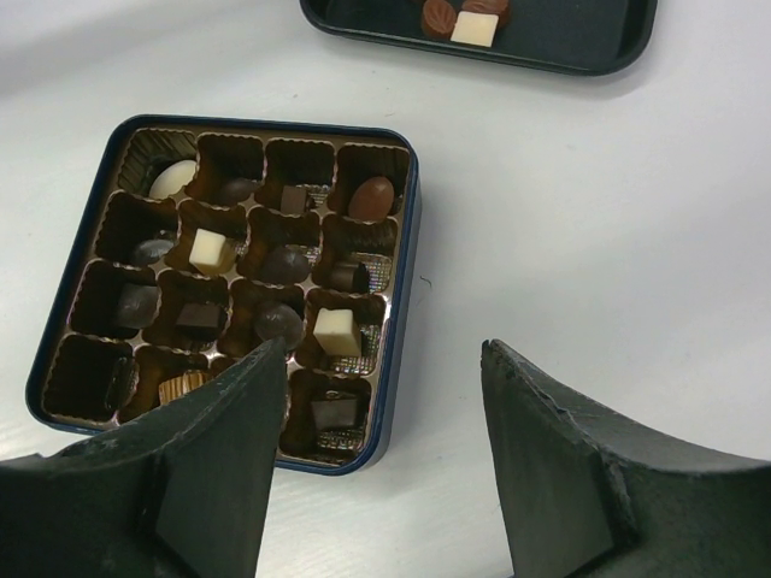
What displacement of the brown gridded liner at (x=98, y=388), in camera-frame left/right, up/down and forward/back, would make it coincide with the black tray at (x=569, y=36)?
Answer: Right 288 millimeters, then up 230 millimeters, then forward 66 millimeters
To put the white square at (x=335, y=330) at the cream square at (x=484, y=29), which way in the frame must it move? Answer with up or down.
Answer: Up
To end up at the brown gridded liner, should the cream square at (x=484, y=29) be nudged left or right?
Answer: Left
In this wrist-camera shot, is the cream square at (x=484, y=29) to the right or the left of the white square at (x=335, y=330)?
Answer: Right
